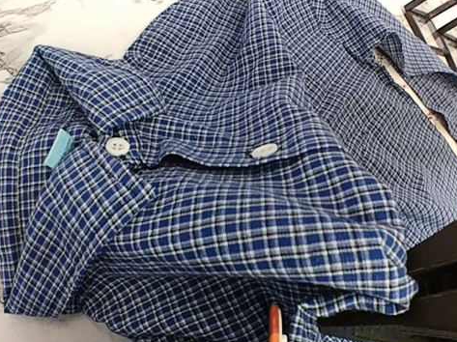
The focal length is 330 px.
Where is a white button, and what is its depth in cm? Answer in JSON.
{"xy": [265, 150], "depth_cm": 15.2}
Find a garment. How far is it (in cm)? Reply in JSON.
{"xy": [282, 174], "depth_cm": 14.1}
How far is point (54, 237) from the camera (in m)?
0.13
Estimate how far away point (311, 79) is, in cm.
27.7
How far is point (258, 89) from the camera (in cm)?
20.3
